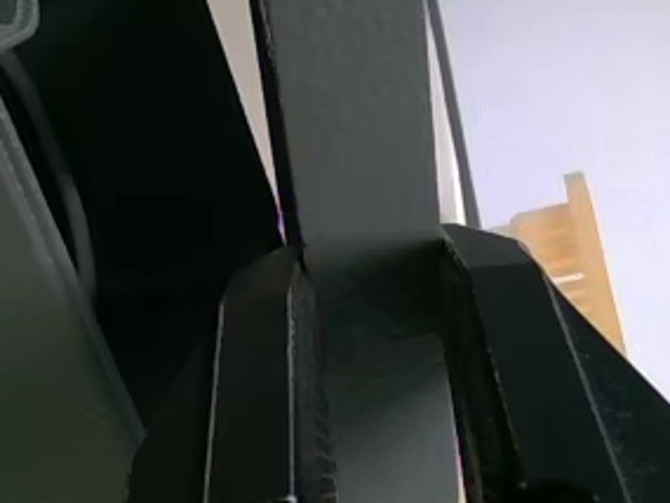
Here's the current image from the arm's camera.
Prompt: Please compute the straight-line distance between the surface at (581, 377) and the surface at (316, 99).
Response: ~3.6 centimeters.

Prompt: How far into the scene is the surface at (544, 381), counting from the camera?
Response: ~7.2 centimeters.

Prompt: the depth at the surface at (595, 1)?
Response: ~98.7 centimeters.

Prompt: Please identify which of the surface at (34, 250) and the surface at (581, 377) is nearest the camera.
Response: The surface at (581, 377).

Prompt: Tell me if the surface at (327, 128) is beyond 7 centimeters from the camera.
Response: Yep.

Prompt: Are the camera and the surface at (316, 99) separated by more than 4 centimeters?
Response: Yep.

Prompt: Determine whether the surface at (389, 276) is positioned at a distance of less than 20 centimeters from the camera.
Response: Yep.

